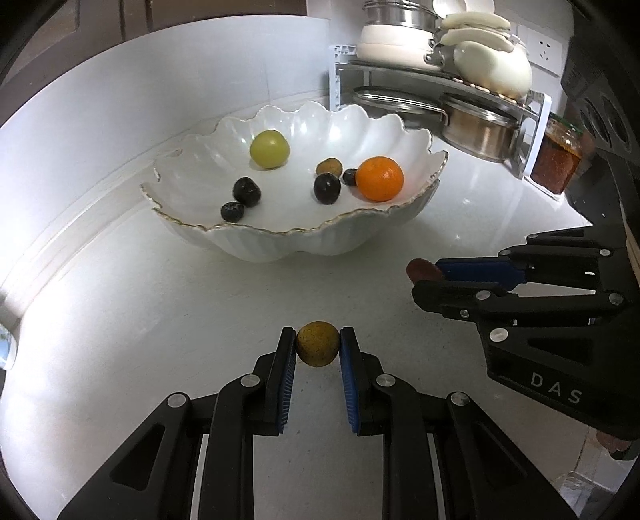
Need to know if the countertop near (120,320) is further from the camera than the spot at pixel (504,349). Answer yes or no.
Yes
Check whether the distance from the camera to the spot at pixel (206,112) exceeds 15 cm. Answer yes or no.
Yes
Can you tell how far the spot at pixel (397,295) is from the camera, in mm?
167
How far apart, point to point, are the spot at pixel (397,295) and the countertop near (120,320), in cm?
22.8
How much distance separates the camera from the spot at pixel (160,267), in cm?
19.5
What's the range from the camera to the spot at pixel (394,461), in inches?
1.8
